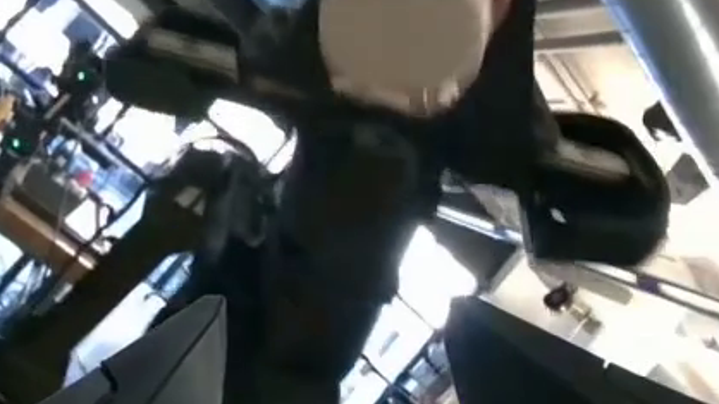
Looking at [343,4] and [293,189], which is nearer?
[343,4]

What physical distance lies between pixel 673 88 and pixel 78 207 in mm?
2164

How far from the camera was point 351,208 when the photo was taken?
0.190m

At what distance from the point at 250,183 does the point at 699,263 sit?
12.457ft

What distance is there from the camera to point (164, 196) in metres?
0.494

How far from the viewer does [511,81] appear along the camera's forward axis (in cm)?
16.7

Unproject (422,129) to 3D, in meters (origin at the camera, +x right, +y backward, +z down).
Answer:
(0.020, -0.188, -0.023)

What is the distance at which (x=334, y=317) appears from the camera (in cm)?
21.8

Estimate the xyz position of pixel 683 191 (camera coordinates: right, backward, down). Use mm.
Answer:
(1578, -2931, -46)

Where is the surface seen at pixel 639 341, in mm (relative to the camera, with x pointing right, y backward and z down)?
(2123, -4488, 1073)

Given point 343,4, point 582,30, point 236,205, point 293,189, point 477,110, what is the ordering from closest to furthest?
point 343,4
point 477,110
point 293,189
point 236,205
point 582,30

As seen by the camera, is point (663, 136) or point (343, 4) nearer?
point (343, 4)

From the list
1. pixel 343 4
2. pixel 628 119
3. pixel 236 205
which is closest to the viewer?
pixel 343 4

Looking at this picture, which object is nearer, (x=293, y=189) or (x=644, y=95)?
(x=293, y=189)

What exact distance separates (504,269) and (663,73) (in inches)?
107.68

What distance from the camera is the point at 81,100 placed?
62.65 inches

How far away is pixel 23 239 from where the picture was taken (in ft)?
4.462

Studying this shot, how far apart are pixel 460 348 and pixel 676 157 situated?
10.991ft

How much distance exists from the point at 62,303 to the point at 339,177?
17.48 inches

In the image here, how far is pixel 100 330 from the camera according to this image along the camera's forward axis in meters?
0.529

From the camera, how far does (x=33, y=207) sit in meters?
1.451

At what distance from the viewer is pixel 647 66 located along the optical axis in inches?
86.78

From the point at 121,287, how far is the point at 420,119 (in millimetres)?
429
